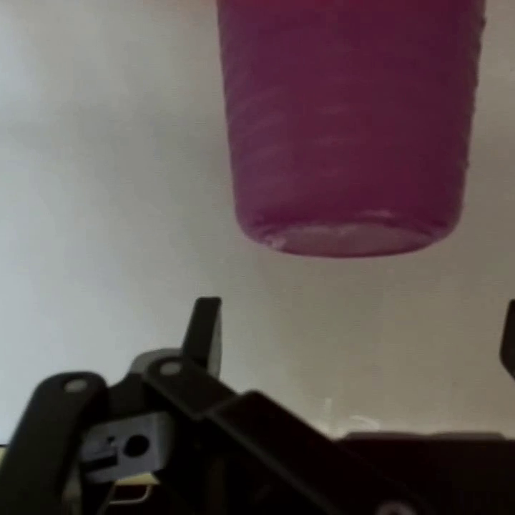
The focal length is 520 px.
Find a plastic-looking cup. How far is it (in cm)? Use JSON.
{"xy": [351, 128], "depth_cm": 11.1}
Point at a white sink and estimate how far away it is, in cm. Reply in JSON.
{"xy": [13, 287], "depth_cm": 20.4}
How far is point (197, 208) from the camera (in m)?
0.211
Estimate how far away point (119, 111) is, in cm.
20.5
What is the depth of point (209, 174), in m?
0.211
